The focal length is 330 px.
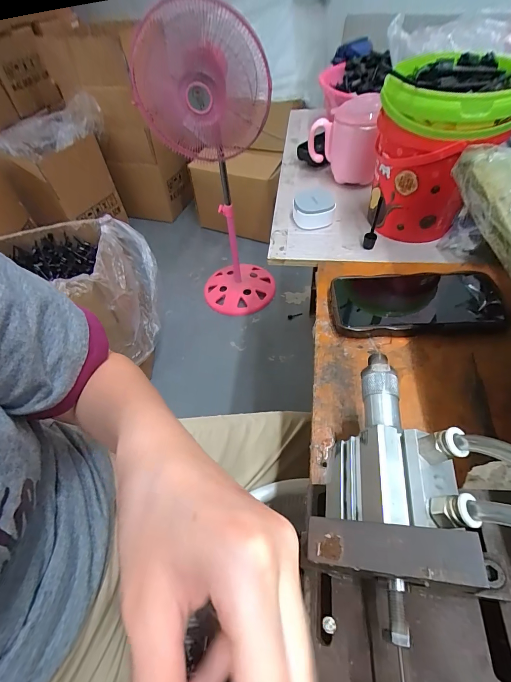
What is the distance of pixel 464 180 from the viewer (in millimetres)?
277

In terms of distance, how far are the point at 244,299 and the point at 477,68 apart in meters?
1.068

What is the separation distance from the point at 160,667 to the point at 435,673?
5.75 inches

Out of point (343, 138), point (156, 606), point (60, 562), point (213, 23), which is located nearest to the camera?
point (156, 606)

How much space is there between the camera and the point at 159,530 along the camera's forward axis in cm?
11.7

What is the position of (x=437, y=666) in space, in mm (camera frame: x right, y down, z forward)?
(91, 164, 157)

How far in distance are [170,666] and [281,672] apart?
37 millimetres

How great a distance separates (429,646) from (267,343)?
113.2 cm

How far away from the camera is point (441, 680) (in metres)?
0.153

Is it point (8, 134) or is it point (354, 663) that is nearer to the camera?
point (354, 663)

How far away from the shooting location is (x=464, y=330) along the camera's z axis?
335 millimetres

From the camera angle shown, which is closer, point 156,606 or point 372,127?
point 156,606

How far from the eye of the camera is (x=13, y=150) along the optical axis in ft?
5.184

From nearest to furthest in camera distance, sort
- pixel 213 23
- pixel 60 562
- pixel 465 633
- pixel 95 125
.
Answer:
1. pixel 465 633
2. pixel 60 562
3. pixel 213 23
4. pixel 95 125

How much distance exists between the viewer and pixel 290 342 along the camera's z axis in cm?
126.4

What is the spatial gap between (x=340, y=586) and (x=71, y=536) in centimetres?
24.8

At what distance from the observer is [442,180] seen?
0.362m

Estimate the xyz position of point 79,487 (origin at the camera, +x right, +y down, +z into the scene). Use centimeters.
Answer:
(-18.0, 15.1, 32.2)

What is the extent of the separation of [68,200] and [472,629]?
1959mm

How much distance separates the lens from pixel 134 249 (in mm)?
1046

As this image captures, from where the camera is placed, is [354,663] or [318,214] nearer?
[354,663]

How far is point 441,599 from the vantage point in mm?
171

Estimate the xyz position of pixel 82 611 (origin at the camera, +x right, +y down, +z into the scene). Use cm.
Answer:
(-15.8, 24.6, 27.9)
